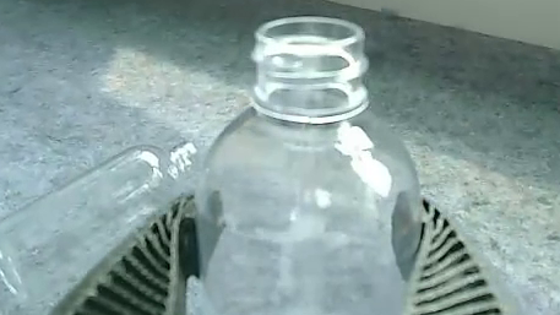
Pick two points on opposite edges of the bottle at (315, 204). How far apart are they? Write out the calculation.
True size ~ 4.4 cm
Edges: (196, 204), (419, 204)
Apparent size = 419 - 196 = 223 px
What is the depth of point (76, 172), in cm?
33.8
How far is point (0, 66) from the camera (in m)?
0.462
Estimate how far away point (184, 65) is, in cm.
44.9
